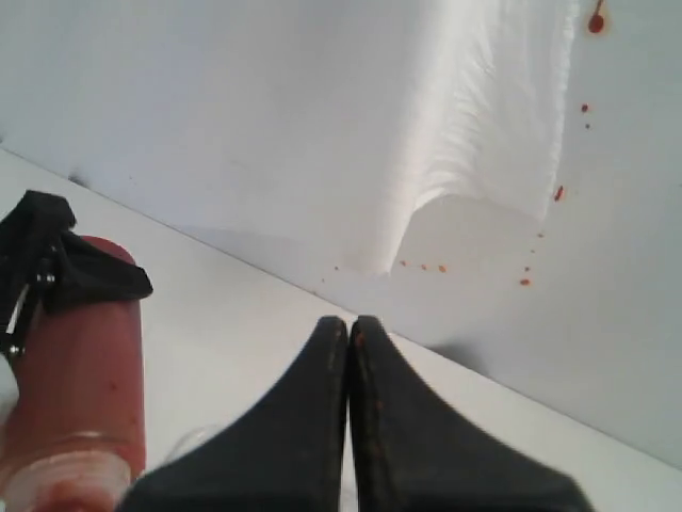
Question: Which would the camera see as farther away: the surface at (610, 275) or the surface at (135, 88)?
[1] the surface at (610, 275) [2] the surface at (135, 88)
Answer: 2

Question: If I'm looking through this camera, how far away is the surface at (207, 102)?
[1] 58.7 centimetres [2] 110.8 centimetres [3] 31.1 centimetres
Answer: 1

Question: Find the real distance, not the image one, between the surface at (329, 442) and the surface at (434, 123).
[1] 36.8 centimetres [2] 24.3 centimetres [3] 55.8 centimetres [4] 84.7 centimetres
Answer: 1

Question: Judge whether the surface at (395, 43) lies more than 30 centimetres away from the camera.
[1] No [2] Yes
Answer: 2

